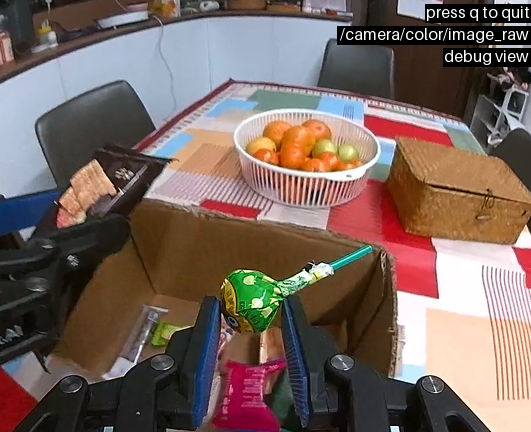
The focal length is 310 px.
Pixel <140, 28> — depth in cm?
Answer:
112.4 centimetres.
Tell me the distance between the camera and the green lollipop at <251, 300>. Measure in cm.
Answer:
10.4 centimetres.
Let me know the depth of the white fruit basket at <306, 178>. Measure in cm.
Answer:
43.5 centimetres.
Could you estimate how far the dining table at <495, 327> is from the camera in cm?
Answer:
30.2 centimetres.
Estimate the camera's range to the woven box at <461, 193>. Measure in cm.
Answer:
38.0 centimetres.
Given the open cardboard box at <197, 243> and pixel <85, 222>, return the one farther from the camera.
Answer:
The open cardboard box at <197, 243>.
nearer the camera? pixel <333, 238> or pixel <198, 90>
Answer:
Pixel <333, 238>.
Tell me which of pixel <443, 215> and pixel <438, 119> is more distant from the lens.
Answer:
Pixel <438, 119>.
